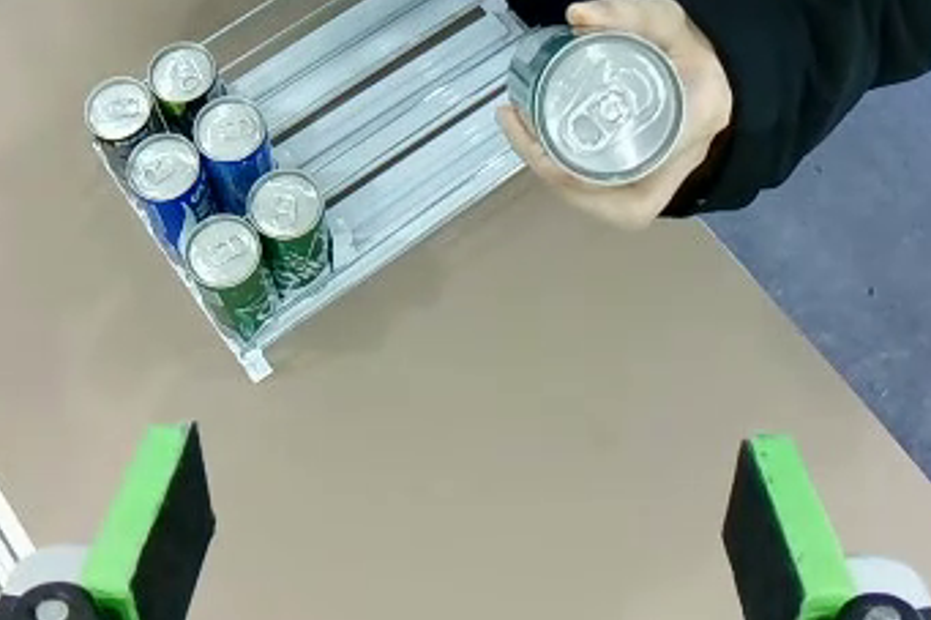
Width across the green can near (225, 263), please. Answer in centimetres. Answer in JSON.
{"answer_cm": 5}

